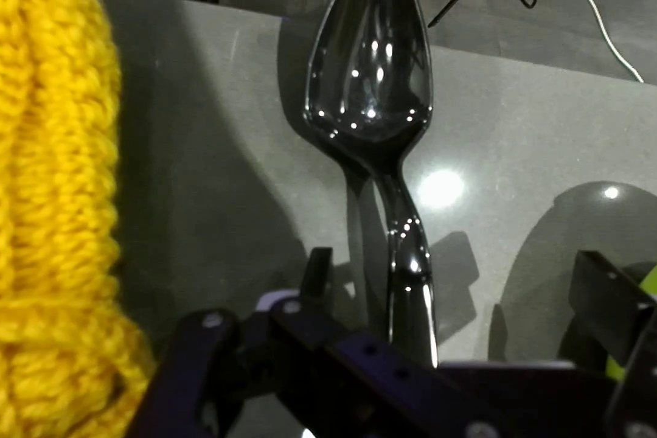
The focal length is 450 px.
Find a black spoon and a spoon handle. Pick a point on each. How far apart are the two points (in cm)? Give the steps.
Black spoon: at (368, 96), depth: about 16.8 cm
Spoon handle: at (411, 295), depth: about 16.3 cm
Offset across the image: about 7.6 cm
Depth offset = 16.8 - 16.3 = 0.5 cm
Straight-line distance = sqrt(offset across the image^2 + depth offset^2) = sqrt(7.6^2 + 0.5^2) = 7.6 cm
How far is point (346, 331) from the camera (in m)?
0.10
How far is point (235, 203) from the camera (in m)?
0.17
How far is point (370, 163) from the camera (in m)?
0.17
